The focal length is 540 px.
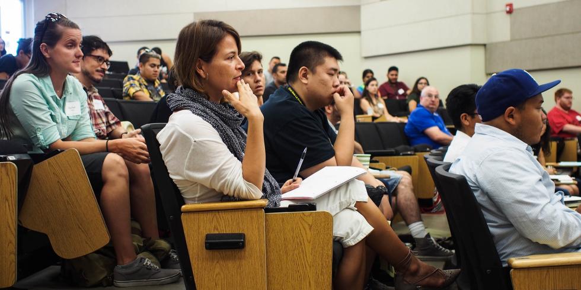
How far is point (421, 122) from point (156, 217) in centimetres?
296

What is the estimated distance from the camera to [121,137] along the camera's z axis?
10.3 feet

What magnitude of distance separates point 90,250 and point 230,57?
1143 mm

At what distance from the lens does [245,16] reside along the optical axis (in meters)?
10.7

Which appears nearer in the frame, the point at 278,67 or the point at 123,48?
the point at 278,67

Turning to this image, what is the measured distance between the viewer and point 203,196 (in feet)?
5.32

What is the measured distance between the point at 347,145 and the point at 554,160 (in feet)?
13.2

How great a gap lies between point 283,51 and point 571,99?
5356 mm

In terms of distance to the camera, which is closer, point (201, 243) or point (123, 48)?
point (201, 243)

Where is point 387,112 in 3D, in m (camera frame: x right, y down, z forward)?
(1.52, -0.52, 8.46)

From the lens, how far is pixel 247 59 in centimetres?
338

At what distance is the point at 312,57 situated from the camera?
101 inches

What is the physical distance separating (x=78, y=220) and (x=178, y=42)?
3.36 feet

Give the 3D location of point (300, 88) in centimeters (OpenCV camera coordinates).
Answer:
(5, -27, 254)

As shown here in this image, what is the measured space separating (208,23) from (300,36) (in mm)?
9012

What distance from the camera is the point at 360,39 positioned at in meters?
10.4

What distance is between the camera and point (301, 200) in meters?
1.83

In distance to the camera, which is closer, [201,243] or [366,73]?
[201,243]

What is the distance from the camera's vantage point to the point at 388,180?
339 centimetres

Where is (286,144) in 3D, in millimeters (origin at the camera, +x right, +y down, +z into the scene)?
(-16, -1, 2293)

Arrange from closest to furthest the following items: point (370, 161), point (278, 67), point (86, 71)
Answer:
point (86, 71) < point (370, 161) < point (278, 67)

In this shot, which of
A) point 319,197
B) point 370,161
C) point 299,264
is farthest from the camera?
point 370,161

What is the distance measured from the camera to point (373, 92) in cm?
819
